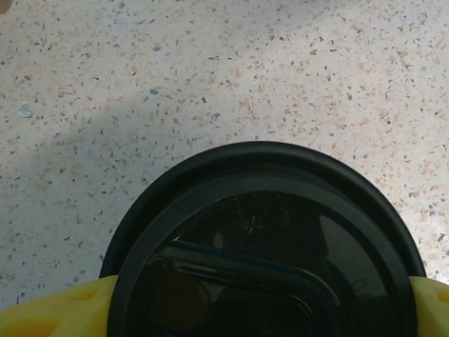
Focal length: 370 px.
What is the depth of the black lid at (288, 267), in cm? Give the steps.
Actual size ≈ 7.3 cm
Endpoints: (118, 267), (420, 267)
Size in the image = 420 − 118 = 302 px
Depth = focal length × actual size / size in the image = 370 × 7.3 / 302 = 8.9 cm
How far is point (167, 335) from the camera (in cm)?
8.0
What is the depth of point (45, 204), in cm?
20.2
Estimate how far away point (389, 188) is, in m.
0.212
